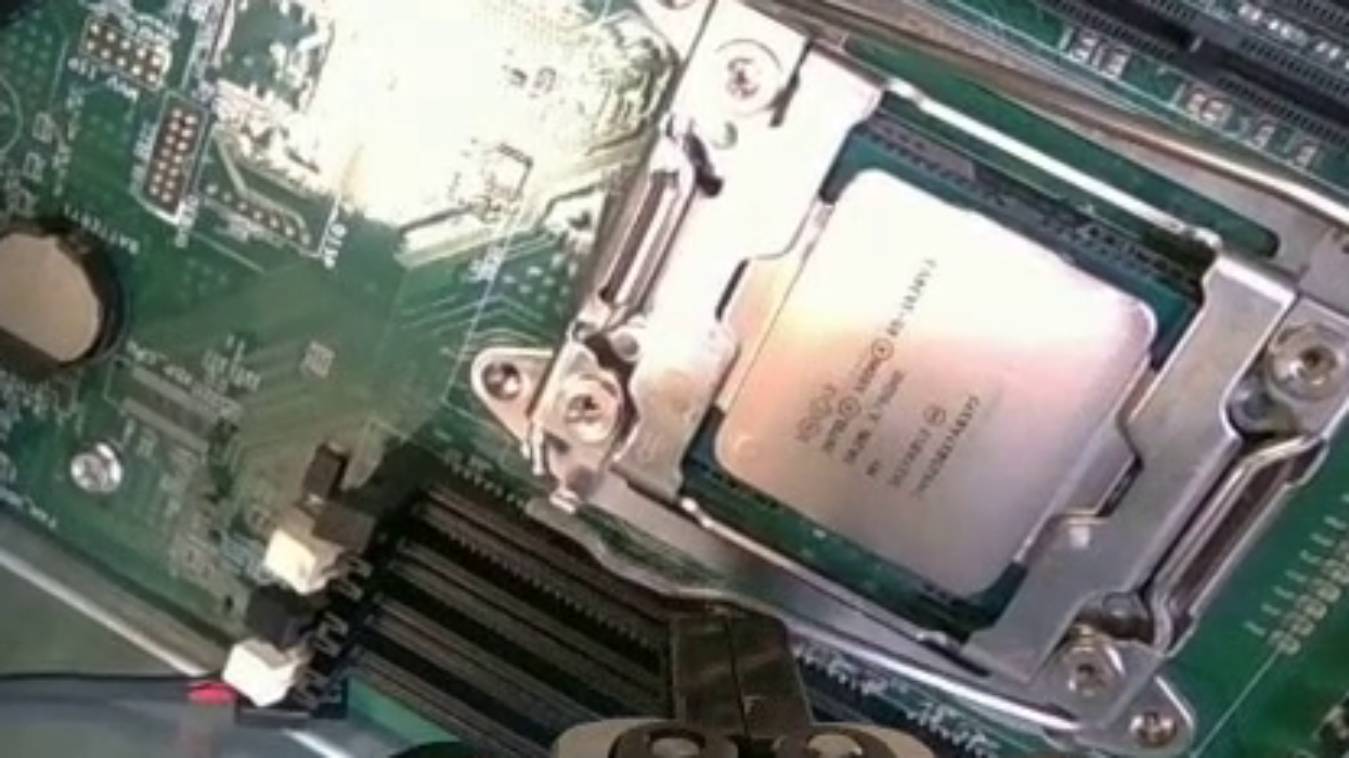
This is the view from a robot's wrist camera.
Given the cpu and the round coin battery, the object that is smaller in reality is the round coin battery.
The cpu, compared to the round coin battery, appears on the right side in the image.
